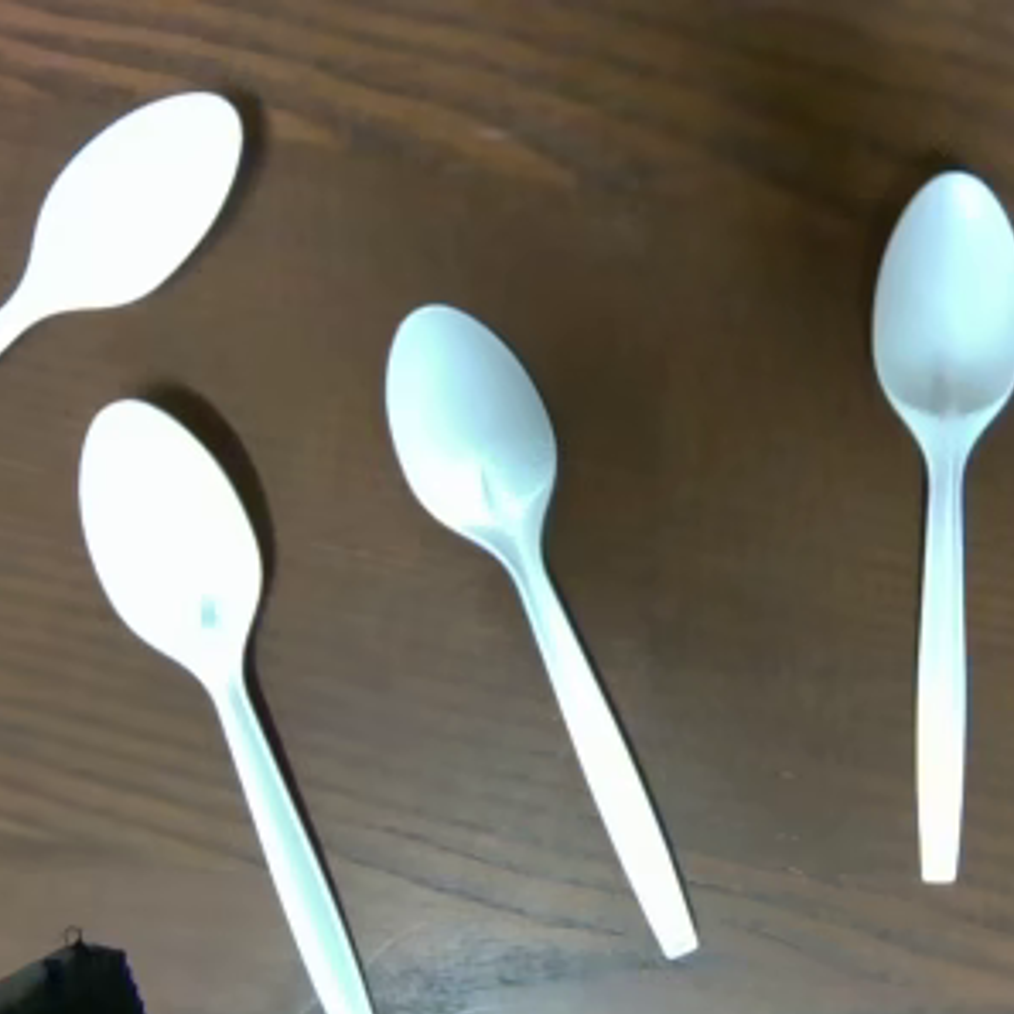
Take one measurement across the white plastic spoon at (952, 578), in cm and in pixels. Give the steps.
Actual span ≈ 17.0 cm
Edges: (952, 172), (952, 879)
Apparent span = 879 - 172 = 707 px
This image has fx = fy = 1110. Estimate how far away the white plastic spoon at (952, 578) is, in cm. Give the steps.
Distance from the camera = focal length * actual span / apparent span = 1110 * 17.0 / 707 = 26.7 cm
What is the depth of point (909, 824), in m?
0.270
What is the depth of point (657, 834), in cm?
26.8
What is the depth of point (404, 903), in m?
0.267
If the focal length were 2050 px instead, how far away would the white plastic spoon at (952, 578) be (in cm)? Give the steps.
Distance from the camera = focal length * actual span / apparent span = 2050 * 17.0 / 707 = 49.3 cm
